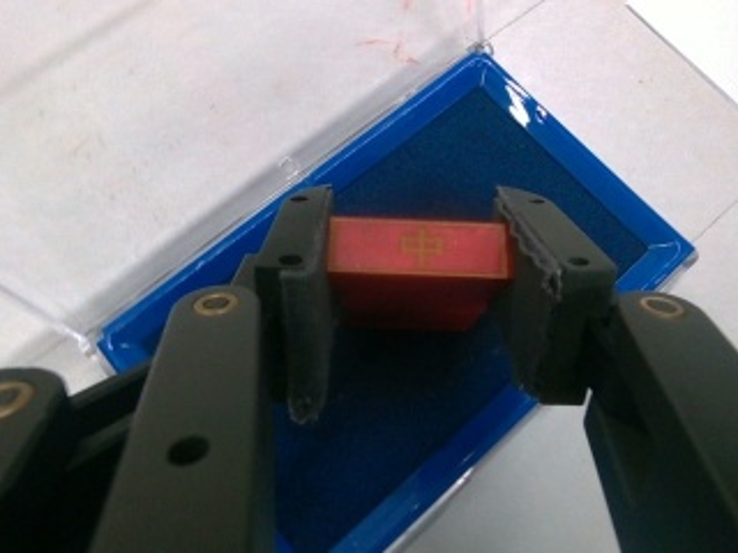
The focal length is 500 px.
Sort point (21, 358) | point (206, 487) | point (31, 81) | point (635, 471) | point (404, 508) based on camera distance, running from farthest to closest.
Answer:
point (31, 81)
point (21, 358)
point (404, 508)
point (635, 471)
point (206, 487)

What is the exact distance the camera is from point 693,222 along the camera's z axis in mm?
148

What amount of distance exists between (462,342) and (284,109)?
9.2 cm

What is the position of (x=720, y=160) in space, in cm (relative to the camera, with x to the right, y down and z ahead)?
(11.1, -3.7, 15.4)

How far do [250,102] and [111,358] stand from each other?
0.287 feet

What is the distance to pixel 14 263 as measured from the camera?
0.144 m

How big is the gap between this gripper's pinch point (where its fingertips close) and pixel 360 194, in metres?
0.033

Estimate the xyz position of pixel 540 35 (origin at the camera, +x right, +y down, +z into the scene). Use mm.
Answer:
(58, -81, 167)

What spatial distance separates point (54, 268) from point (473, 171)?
0.400ft

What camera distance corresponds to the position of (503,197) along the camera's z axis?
0.346ft

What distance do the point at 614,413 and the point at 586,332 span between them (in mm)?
13

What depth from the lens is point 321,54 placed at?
0.539ft

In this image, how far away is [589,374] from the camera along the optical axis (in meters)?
0.083

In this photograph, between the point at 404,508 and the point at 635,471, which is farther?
the point at 404,508

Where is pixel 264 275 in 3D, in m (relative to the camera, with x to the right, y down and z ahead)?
(-0.017, 0.000, 0.081)

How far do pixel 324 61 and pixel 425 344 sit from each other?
0.328 ft

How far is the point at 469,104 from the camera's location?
5.60 inches

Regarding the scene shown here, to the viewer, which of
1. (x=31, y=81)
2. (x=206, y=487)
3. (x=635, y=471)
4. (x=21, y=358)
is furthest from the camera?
(x=31, y=81)

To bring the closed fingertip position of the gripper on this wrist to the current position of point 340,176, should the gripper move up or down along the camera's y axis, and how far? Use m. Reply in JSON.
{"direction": "up", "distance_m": 0.022}

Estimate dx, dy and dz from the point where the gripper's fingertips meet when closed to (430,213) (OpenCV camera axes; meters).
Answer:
(0.010, -0.012, 0.026)

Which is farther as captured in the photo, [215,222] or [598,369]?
[215,222]

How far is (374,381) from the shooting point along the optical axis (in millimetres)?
121

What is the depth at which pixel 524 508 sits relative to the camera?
0.415 ft

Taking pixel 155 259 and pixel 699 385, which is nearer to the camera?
pixel 699 385

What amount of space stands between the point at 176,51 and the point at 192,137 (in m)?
0.033

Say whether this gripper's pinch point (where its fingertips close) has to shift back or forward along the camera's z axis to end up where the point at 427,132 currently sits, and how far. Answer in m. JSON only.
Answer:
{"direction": "forward", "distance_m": 0.032}

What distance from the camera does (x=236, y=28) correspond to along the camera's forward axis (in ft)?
0.547
